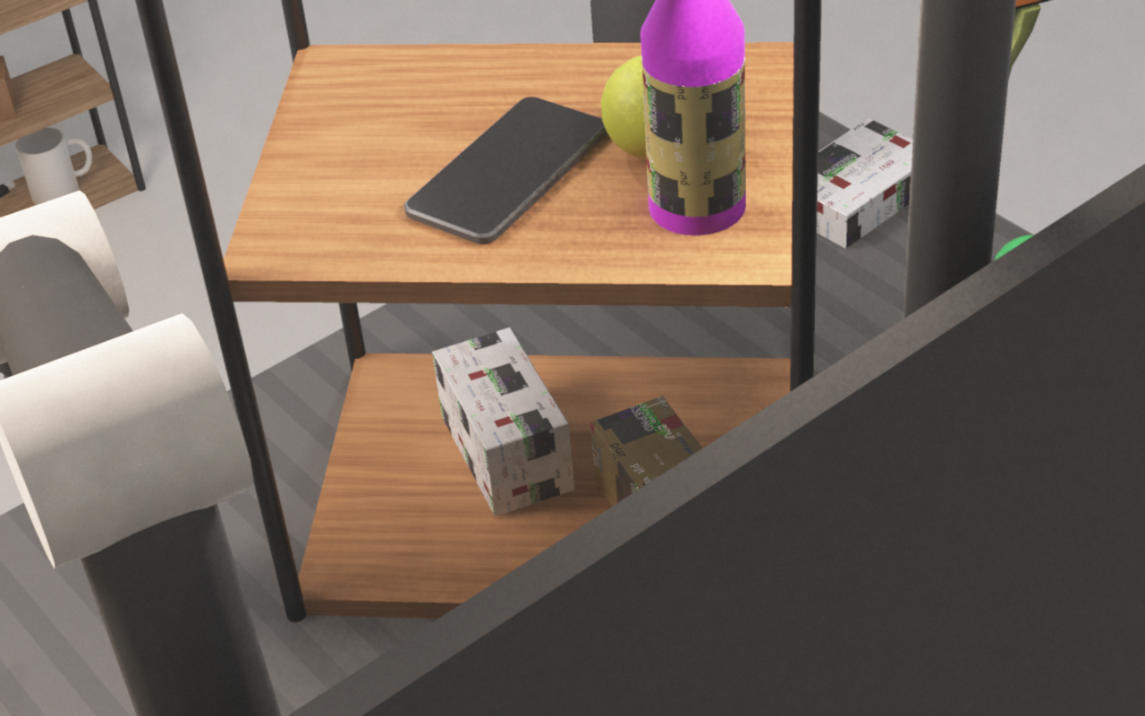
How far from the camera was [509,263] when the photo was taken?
4.006 feet

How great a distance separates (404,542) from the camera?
1.46 meters

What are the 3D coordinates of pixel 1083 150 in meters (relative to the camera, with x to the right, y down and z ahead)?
(0.854, -0.346, 3.278)

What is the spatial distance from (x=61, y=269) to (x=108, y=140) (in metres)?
2.51

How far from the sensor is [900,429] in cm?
94.2

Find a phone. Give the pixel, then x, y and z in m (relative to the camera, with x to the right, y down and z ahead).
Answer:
(505, 170), at (-0.043, -0.122, 1.280)

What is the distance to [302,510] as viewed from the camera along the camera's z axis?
1518 millimetres

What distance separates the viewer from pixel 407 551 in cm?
145.4

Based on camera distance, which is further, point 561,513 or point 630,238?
point 561,513

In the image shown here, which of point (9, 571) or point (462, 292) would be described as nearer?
point (462, 292)

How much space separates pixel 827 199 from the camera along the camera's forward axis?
1.71 meters

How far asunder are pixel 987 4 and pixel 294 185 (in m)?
0.53

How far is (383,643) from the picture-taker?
1.41 m

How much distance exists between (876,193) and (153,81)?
220.8cm

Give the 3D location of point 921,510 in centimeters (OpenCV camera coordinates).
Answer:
(17.8, 7.8, 99.7)

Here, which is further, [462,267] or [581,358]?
[581,358]

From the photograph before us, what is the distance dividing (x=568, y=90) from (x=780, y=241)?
22.3cm

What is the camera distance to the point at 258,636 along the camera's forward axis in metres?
1.43
